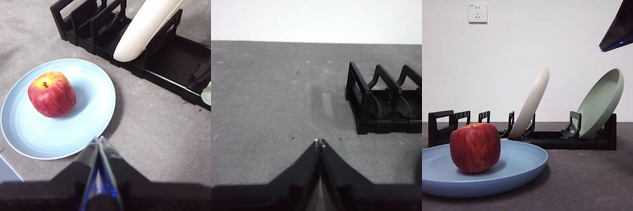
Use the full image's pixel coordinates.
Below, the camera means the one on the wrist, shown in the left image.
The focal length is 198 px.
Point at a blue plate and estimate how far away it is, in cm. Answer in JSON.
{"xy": [87, 127], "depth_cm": 32.6}
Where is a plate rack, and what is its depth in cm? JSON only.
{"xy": [174, 57], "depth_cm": 37.7}
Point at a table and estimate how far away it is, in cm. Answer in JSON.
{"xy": [161, 127], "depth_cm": 31.2}
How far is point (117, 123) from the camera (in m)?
0.33
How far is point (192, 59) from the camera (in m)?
0.37
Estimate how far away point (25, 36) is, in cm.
49.1
